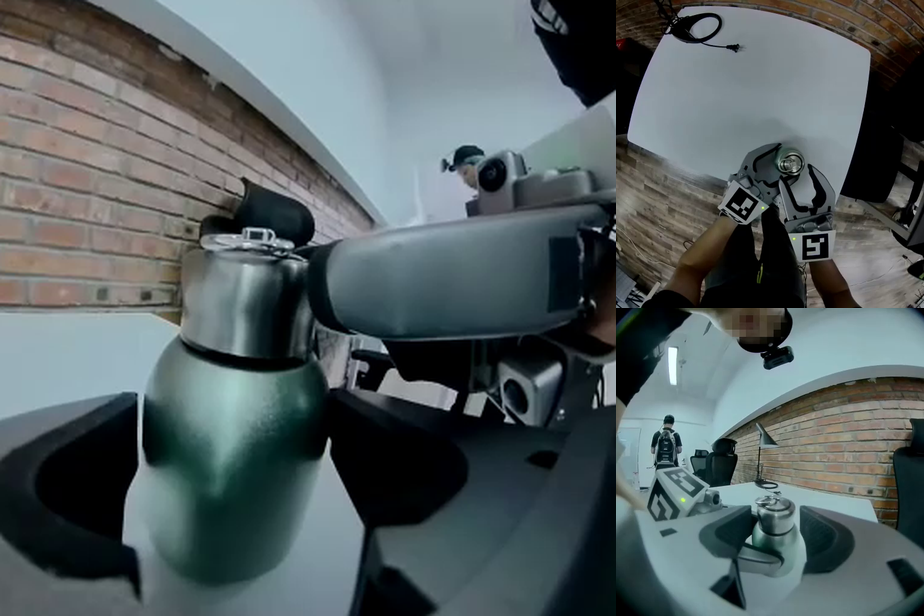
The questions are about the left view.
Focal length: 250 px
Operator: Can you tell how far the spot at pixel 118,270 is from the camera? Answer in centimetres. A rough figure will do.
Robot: 43cm
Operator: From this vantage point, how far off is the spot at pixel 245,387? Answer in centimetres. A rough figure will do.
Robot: 9cm
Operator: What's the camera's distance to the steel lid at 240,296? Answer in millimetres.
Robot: 84mm
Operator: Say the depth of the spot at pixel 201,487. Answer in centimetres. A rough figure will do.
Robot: 8cm
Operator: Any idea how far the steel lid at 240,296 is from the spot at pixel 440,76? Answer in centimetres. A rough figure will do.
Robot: 289cm
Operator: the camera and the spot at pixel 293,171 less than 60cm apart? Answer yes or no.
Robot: No
